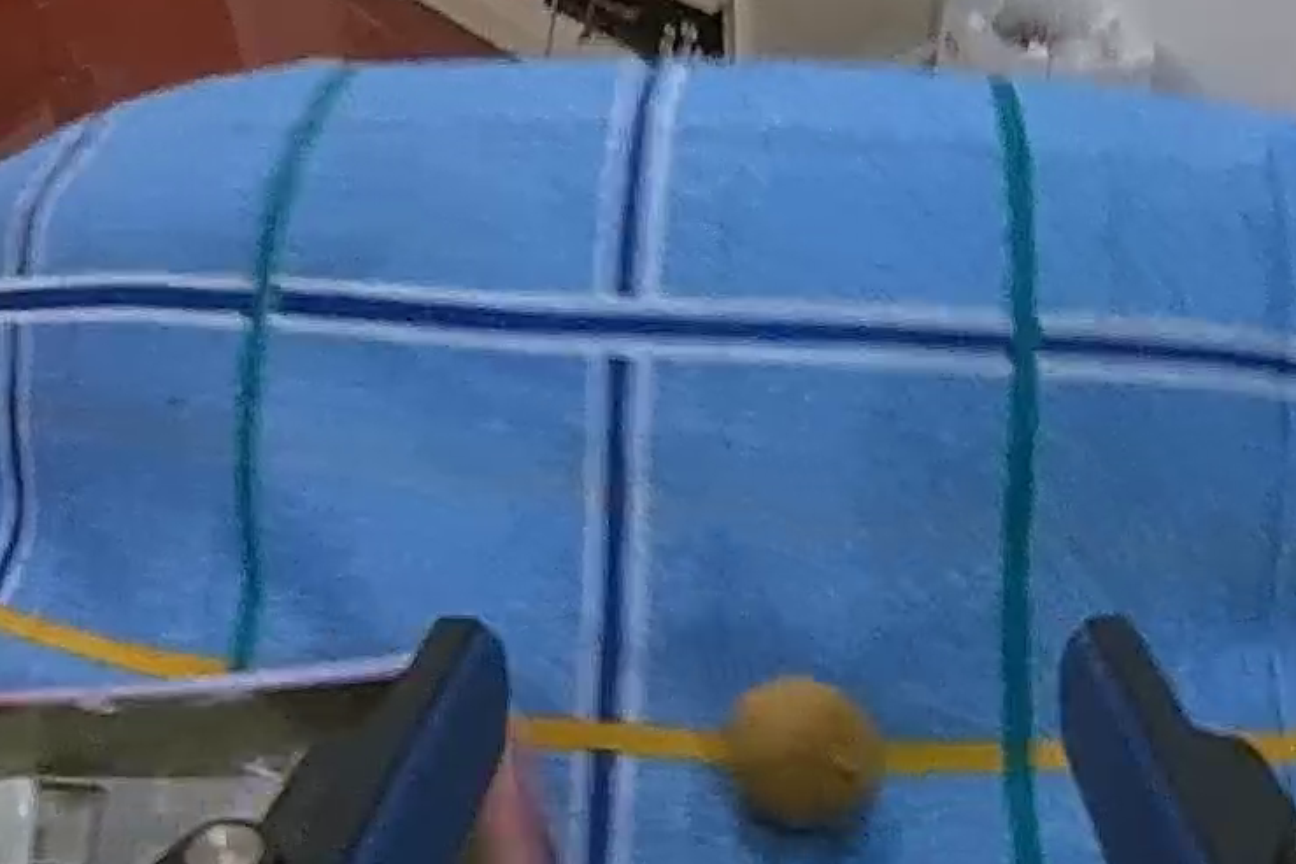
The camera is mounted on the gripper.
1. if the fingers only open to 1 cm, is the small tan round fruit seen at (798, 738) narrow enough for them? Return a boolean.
False
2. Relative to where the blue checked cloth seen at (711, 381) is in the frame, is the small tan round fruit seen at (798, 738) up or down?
Down
